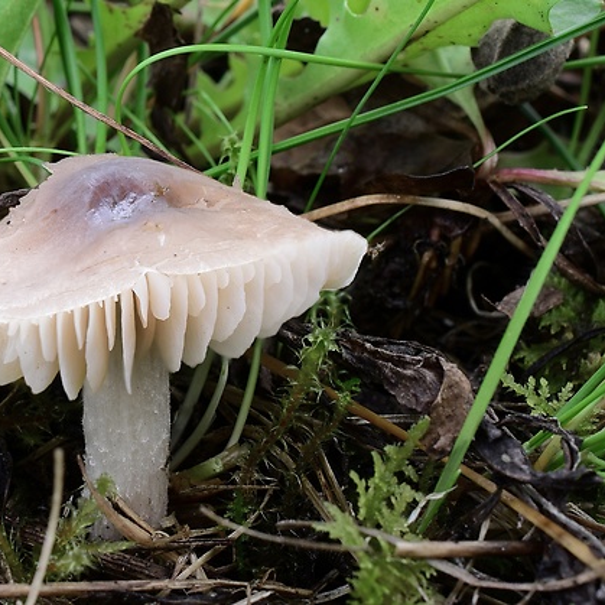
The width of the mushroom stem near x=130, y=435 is 9mm.
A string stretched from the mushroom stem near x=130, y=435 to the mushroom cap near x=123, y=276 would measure 23mm.
